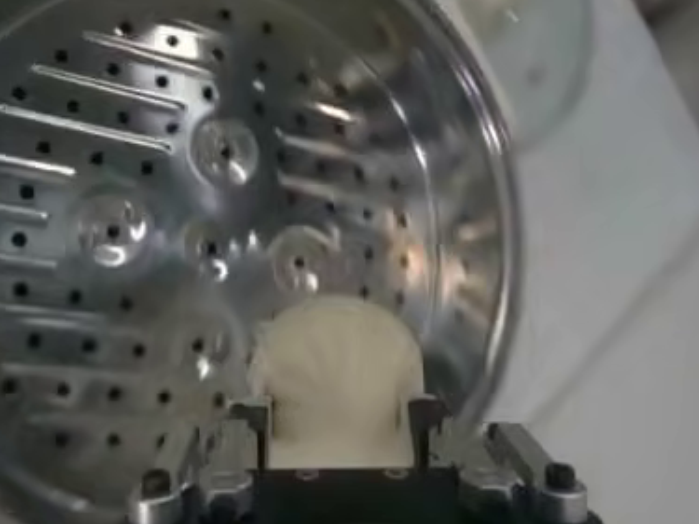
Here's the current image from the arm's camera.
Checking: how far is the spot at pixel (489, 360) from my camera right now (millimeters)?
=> Maybe 332 mm.
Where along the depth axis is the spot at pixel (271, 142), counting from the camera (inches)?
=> 13.3 in, roughly.
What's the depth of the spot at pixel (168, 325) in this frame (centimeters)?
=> The spot at pixel (168, 325) sits about 31.2 cm away.
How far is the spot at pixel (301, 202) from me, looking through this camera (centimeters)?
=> Somewhere near 34.7 cm.
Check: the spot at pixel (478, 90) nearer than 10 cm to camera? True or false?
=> false
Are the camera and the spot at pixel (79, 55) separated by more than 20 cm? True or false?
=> true
